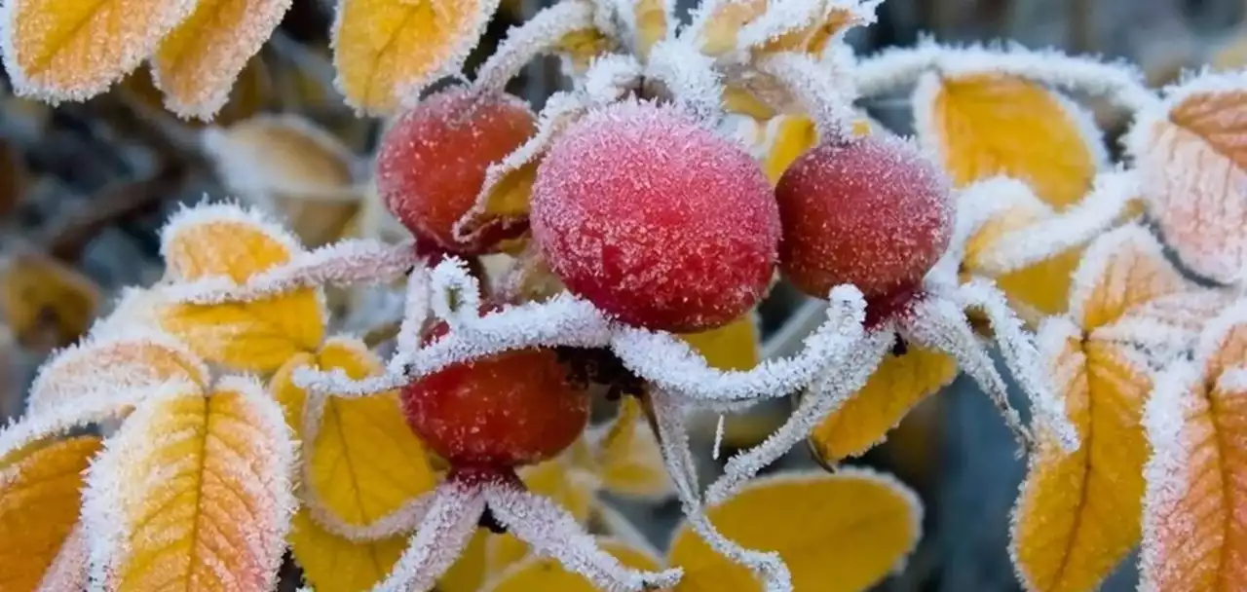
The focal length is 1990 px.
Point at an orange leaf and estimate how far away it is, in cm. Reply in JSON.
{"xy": [998, 126], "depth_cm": 21.1}
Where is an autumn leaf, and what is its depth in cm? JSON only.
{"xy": [352, 443], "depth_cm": 17.9}
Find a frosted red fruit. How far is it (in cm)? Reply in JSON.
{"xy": [655, 218], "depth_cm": 15.2}
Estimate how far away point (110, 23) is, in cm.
16.7
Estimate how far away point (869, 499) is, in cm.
20.2
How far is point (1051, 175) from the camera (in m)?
0.214
